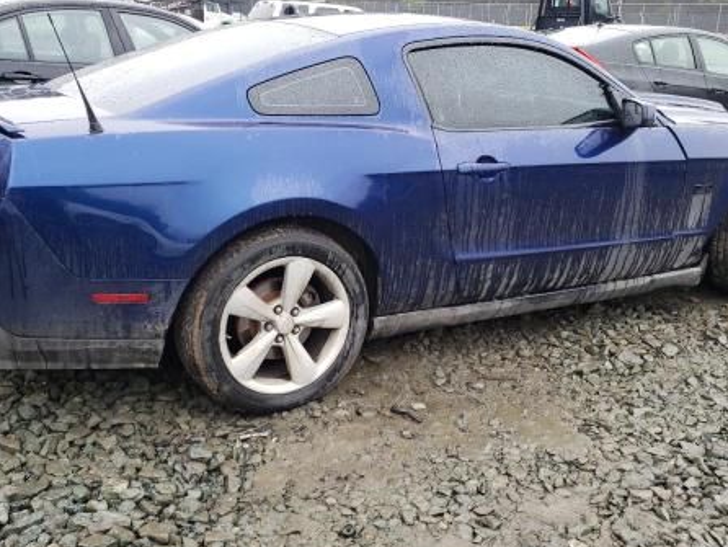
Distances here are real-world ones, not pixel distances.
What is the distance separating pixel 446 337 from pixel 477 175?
89cm

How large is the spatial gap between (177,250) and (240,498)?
2.69 ft

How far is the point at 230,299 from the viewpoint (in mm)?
2834

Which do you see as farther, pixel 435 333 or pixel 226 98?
pixel 435 333

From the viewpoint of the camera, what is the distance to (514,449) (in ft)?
9.60

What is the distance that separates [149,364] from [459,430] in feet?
3.76

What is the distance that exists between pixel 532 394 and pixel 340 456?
3.04 ft

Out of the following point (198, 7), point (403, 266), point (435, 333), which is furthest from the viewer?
point (198, 7)

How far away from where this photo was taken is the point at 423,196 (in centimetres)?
312

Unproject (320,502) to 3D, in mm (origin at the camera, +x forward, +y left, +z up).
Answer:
(2584, 136, -721)

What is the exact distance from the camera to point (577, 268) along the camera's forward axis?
3649 millimetres

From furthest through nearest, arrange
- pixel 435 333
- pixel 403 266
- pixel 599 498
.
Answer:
pixel 435 333 → pixel 403 266 → pixel 599 498

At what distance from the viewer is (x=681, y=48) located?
8.61 metres

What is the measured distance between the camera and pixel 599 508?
2596 mm

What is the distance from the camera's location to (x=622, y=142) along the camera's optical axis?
12.1ft

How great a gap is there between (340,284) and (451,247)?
1.65 ft

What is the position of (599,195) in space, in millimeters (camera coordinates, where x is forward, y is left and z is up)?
(3603, -1035, 344)

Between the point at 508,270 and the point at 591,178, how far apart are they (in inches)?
22.2

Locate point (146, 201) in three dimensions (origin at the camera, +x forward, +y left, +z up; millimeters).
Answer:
(2622, 696, 229)

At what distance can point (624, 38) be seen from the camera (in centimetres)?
823

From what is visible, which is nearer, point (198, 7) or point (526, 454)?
point (526, 454)

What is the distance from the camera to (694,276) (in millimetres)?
4187

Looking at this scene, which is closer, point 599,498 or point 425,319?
point 599,498
